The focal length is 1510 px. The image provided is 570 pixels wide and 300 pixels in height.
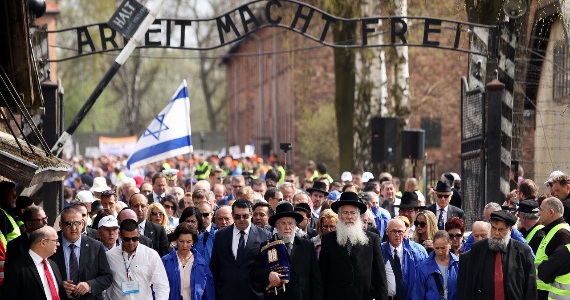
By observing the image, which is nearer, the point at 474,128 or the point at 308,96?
the point at 474,128

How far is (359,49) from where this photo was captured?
37125mm

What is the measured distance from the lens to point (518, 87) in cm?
2578

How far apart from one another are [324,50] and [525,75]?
95.5ft

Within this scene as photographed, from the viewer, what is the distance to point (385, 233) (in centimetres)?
1869

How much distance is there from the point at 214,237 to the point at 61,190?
7969 mm

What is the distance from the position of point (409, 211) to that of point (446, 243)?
428 cm

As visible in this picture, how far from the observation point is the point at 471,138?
74.2 ft

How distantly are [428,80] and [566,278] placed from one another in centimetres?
4850

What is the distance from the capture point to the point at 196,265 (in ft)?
51.9

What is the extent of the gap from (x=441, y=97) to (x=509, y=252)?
46.2 meters

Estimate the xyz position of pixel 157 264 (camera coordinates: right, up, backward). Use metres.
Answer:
(-1.27, -1.14, -15.05)

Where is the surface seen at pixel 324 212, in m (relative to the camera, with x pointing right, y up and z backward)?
(0.43, -0.68, -16.37)

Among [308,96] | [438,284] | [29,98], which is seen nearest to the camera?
[438,284]

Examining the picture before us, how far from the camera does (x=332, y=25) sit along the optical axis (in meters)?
38.0

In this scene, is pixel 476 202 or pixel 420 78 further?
pixel 420 78

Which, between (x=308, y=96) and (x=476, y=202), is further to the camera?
(x=308, y=96)

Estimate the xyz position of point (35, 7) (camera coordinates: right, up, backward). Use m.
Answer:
(-3.83, 2.19, -23.16)

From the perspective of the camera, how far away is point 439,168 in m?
63.6

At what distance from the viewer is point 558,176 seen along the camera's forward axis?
18641 millimetres

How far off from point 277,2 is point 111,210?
559 cm

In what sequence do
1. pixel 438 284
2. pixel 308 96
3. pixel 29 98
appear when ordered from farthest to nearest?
pixel 308 96 > pixel 29 98 > pixel 438 284

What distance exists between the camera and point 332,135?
6028 cm
